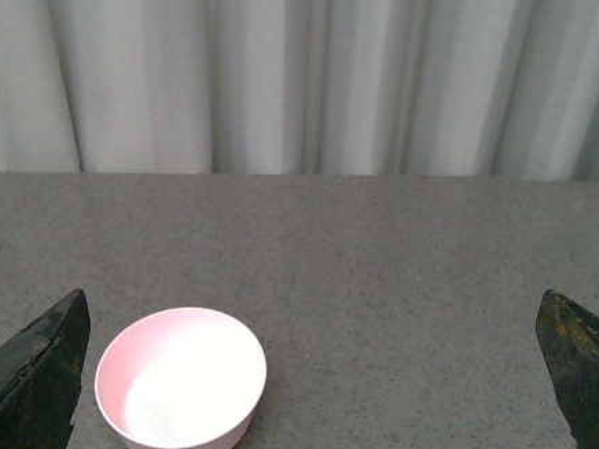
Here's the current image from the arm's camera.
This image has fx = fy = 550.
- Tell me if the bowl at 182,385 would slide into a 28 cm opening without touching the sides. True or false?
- true
